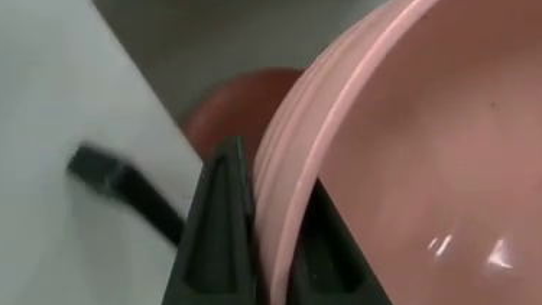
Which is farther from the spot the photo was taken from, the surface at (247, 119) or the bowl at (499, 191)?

The surface at (247, 119).

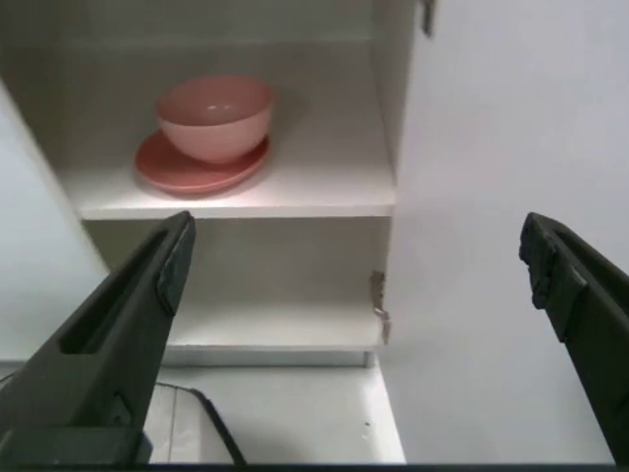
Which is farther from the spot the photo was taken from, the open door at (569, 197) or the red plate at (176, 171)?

The red plate.

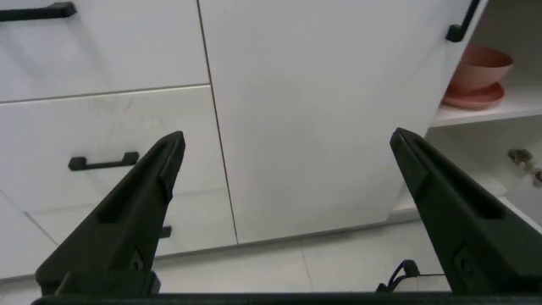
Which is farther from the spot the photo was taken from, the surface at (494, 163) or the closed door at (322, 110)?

The surface at (494, 163).

